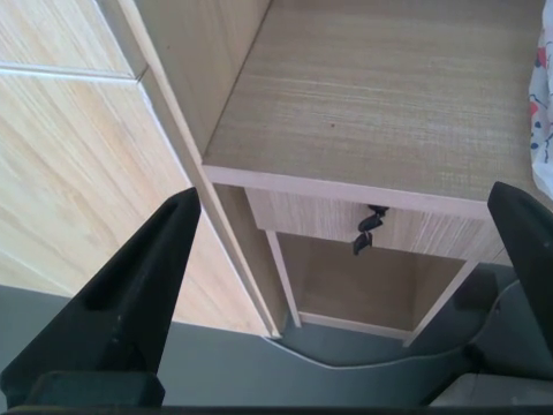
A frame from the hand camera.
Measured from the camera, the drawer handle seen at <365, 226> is 33.4 centimeters away.
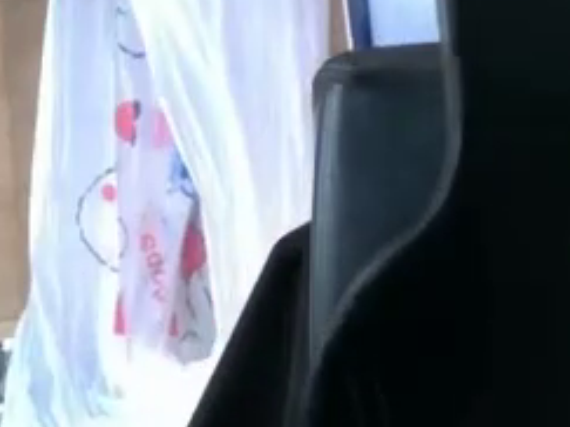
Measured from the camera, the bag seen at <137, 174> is 53.0 centimeters away.
